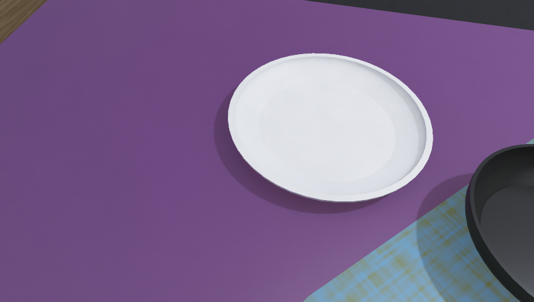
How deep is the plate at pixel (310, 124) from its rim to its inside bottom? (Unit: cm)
1.2
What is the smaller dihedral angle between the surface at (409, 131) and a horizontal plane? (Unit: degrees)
23
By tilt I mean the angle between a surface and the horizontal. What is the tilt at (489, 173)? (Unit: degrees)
55
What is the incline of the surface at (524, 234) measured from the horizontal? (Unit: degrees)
0
